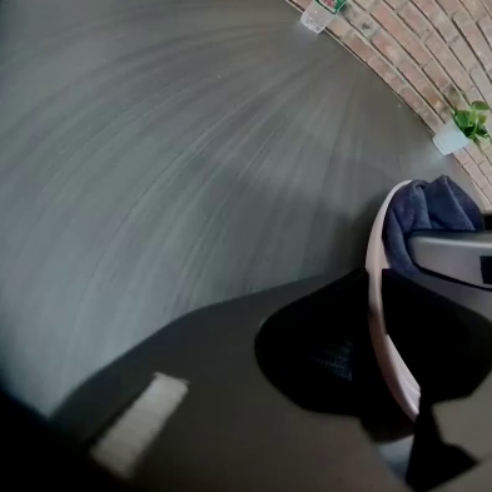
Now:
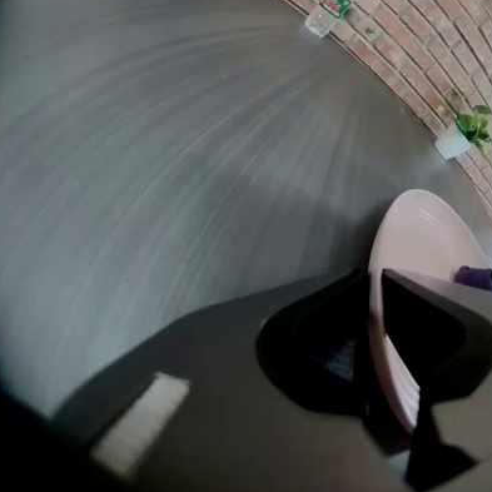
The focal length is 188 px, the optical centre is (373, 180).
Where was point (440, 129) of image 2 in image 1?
[437, 125]
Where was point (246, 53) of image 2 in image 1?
[242, 51]
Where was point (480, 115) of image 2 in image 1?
[477, 111]
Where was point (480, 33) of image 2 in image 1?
[477, 28]
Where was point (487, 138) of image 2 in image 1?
[485, 134]
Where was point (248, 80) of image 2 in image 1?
[245, 79]
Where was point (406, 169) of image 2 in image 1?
[404, 166]
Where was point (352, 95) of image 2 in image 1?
[349, 92]
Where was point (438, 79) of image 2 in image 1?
[436, 75]
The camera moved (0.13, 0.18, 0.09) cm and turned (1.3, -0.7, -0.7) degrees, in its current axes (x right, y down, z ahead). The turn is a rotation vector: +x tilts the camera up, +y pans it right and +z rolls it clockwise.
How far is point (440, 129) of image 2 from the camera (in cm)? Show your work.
Match in image 1: (437, 125)
Lens distortion: small
Corrected for the turn = (437, 125) rotated by (-1.3, 0.7, 0.7) degrees = (440, 130)
Parallax in y = 130 - 129 = 1 px, too small to triangulate
Estimated depth ≈ 72.5 cm
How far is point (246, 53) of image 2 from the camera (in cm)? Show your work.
Match in image 1: (242, 51)
Lens distortion: too large to triangulate
Estimated depth ≈ 16.5 cm
